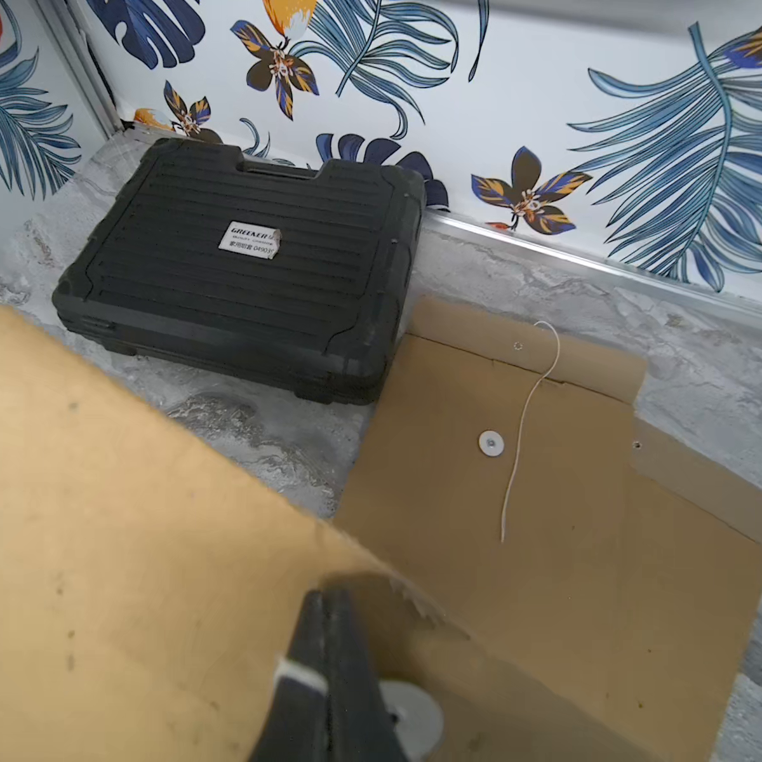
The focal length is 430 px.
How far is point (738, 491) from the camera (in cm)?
39.1
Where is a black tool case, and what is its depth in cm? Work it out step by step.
Position in the image: (254, 264)
Edge pixels: (100, 221), (406, 296)
Span in the image = sqrt((406 - 100)**2 + (296 - 221)**2) = 315 px
True span ~ 36.4 cm
Depth = focal length * true span / span in the image = 430 * 36.4 / 315 = 49.7 cm
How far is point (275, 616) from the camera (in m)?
0.090
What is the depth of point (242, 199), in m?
0.501
